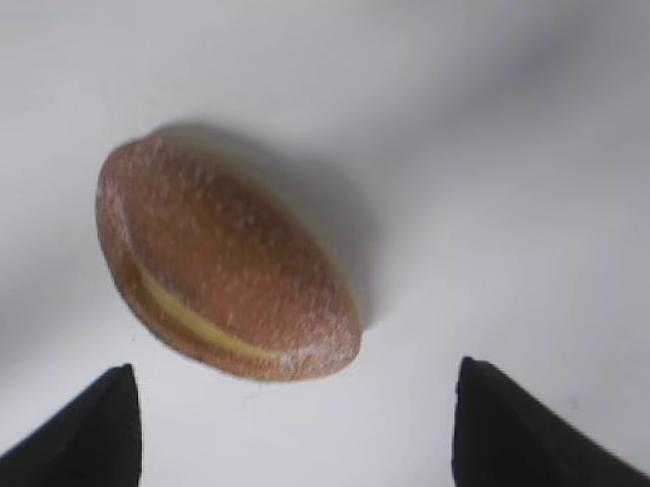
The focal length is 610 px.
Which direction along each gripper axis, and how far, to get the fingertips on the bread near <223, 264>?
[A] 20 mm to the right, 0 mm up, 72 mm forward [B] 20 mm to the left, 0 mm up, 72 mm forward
B

